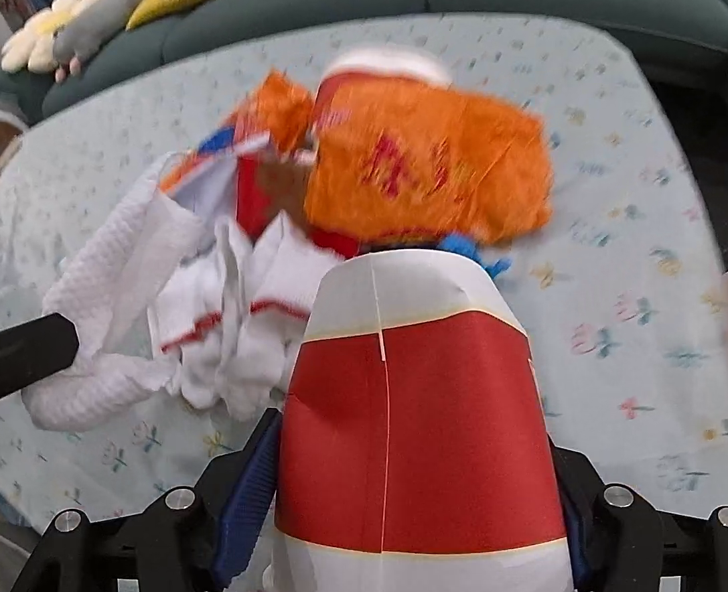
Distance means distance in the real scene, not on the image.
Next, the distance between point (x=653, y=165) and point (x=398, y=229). 0.185 m
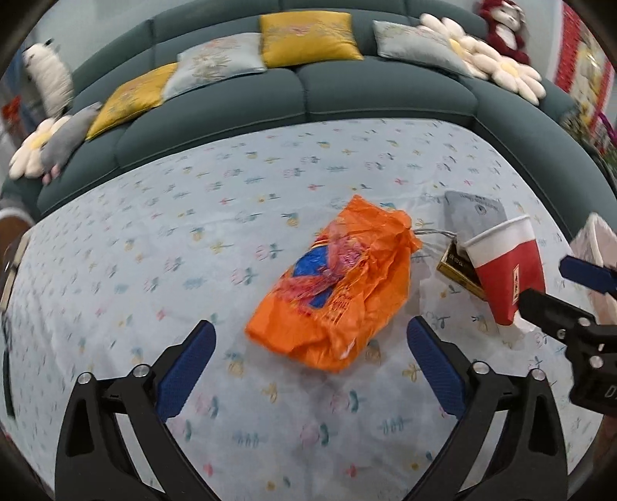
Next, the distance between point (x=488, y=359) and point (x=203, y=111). 0.833 m
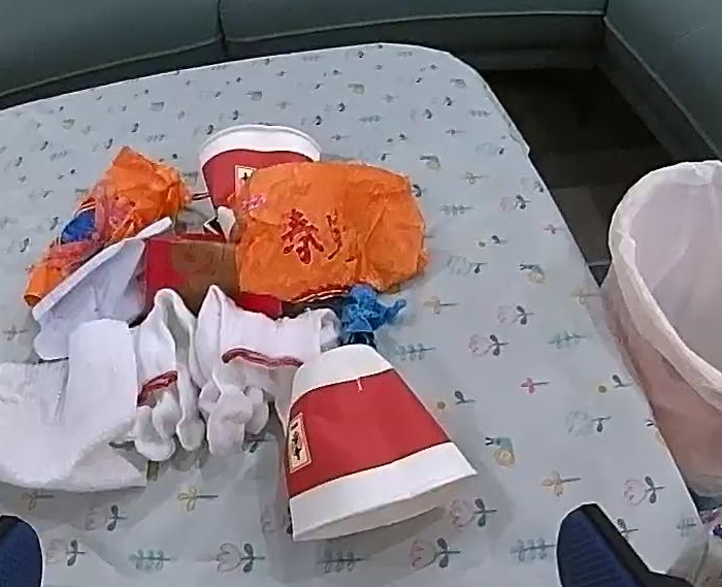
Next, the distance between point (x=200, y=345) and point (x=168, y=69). 0.793 m
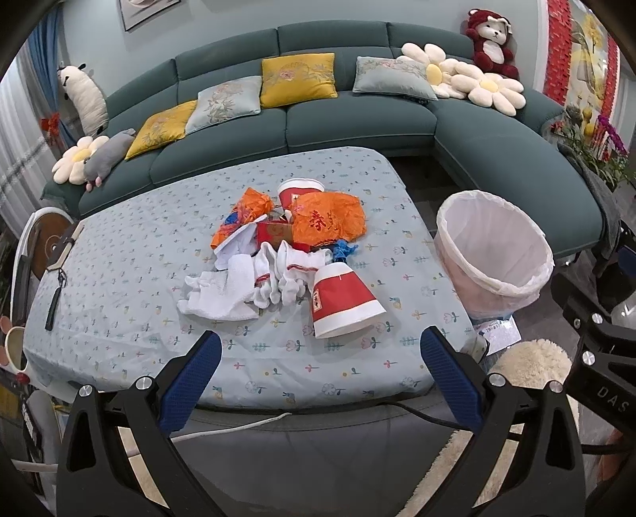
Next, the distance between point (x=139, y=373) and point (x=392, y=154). 1.210 m
